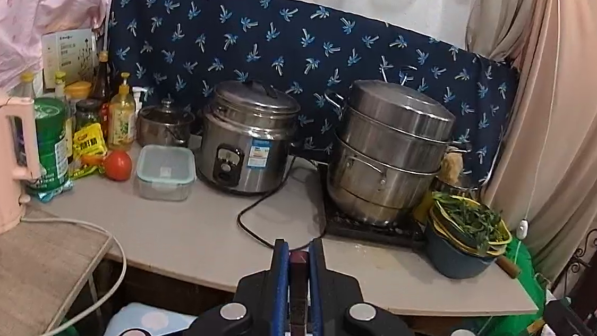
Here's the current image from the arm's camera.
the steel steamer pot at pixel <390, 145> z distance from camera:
70.2 cm
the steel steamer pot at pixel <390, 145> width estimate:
28.2 cm
